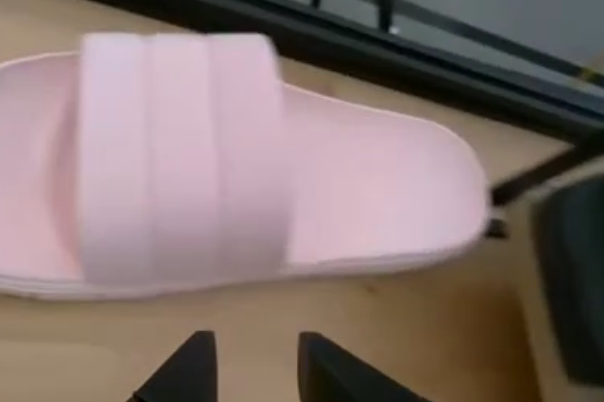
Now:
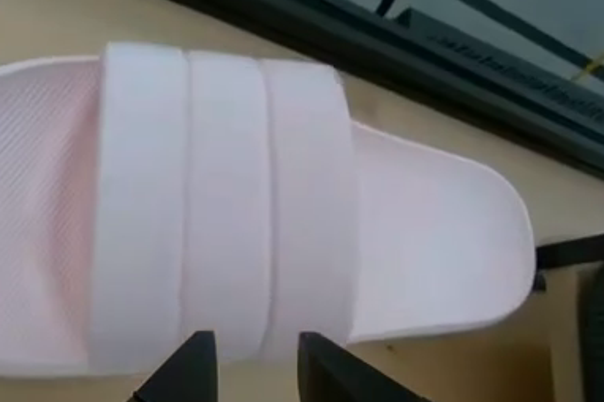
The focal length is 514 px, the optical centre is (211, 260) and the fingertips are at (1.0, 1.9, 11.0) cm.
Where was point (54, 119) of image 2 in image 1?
[47, 98]
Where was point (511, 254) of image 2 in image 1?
[459, 193]
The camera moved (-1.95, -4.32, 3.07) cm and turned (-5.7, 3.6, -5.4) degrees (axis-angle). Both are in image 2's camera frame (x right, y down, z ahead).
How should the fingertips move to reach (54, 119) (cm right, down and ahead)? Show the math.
Match in image 1: (47, 98)
Lens distortion: small
With the camera's turn undone = (47, 98) rotated by (5.7, -3.6, 5.4) degrees = (23, 18)
Disparity in y = 18 - 119 = -101 px
Pixels from centre = 18 - 260 = -242 px
Depth = (focal length * move down - pixels from centre * move ahead) / disparity = (514 * (-4.32) - (-242) * 3.07) / (-101) = (-2220.48 - (-742.94)) / (-101) = -1477.54 / (-101) = 14.6 cm
Right of the camera = (x - centre x) * depth / focal length = (54 - 211) * 14.6 / 514 = -4.5 cm
Down from the camera = (y - centre y) * depth / focal length = (119 - 260) * 14.6 / 514 = -4.0 cm
From the fingertips = (right, down, depth) - fingertips = (-4.5, -4.0, 14.6) - (1.0, 1.9, 11.0) = (-5.5, -5.9, 3.6) cm
Between the fingers? no
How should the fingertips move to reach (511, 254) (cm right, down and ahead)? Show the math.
Match in image 1: (459, 193)
Lens distortion: small
With the camera's turn undone = (459, 193) rotated by (5.7, -3.6, 5.4) degrees = (431, 165)
Disparity in y = 165 - 254 = -89 px
Pixels from centre = 165 - 260 = -95 px
Depth = (focal length * move down - pixels from centre * move ahead) / disparity = (514 * (-4.32) - (-95) * 3.07) / (-89) = (-2220.48 - (-291.65)) / (-89) = -1928.83 / (-89) = 21.7 cm
Right of the camera = (x - centre x) * depth / focal length = (511 - 211) * 21.7 / 514 = 12.7 cm
Down from the camera = (y - centre y) * depth / focal length = (254 - 260) * 21.7 / 514 = -0.3 cm
From the fingertips = (right, down, depth) - fingertips = (12.7, -0.3, 21.7) - (1.0, 1.9, 11.0) = (11.7, -2.2, 10.7) cm
Between the fingers? no
